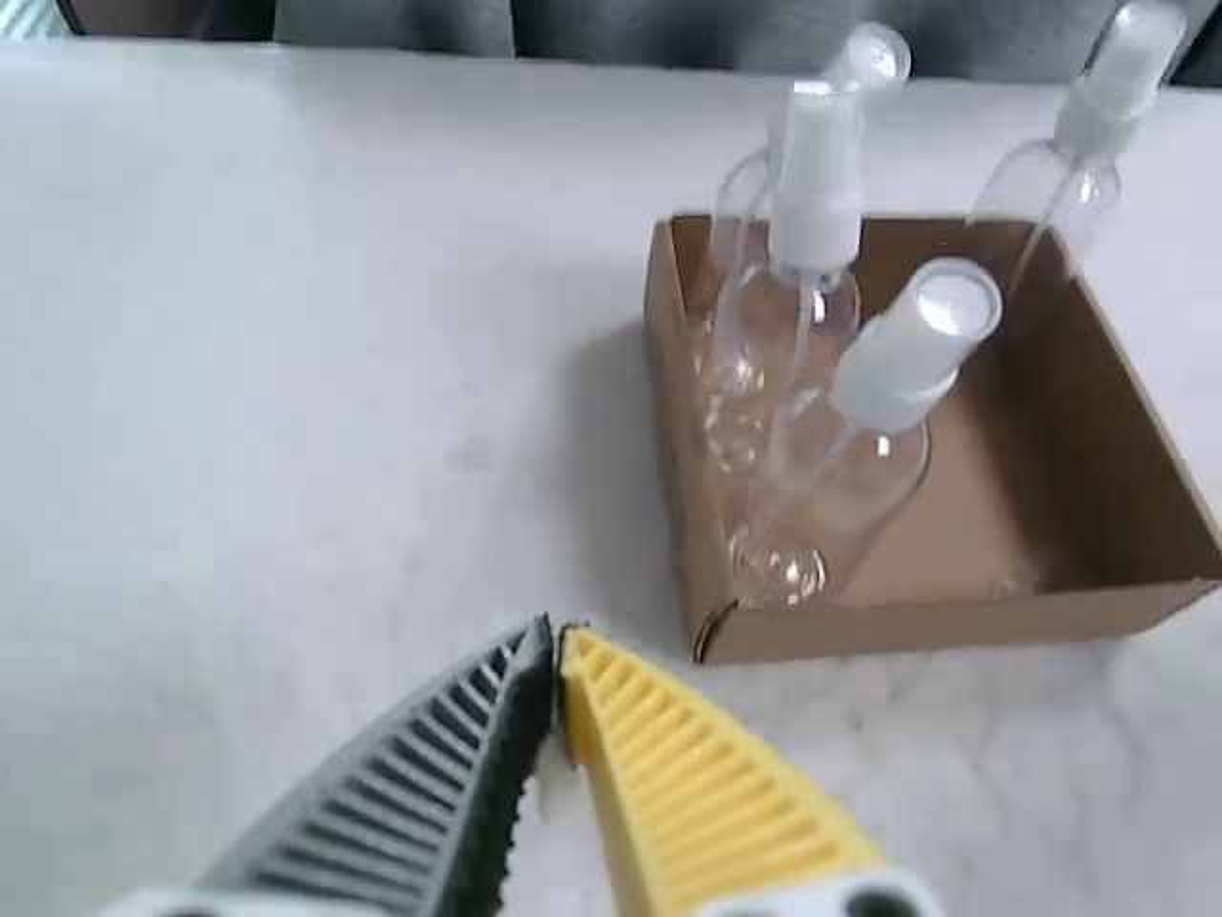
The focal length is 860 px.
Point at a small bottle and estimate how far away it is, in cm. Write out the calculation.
Pixel: (846, 459)
Endpoints: (787, 397), (927, 467)
Span in pixels = sqrt((927 - 787)^2 + (467 - 397)^2) = 157 px
Actual span ≈ 4.0 cm
Depth = focal length * actual span / span in pixels = 860 * 4.0 / 157 = 21.9 cm
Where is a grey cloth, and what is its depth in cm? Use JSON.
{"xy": [982, 39], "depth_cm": 45.6}
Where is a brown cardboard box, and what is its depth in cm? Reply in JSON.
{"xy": [1058, 472], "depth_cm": 31.2}
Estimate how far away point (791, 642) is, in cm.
25.7
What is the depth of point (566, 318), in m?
0.340
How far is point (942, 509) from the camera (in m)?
0.303
